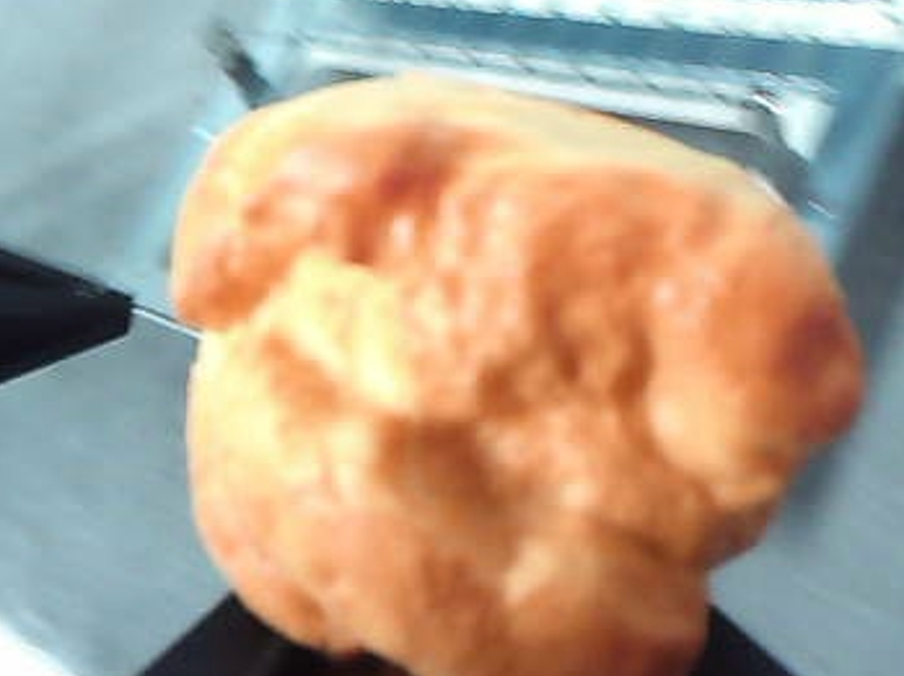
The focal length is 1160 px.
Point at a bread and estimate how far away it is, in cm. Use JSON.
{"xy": [498, 405], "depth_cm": 7.6}
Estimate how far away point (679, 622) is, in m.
0.08
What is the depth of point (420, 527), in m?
0.07
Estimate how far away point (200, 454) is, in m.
0.08
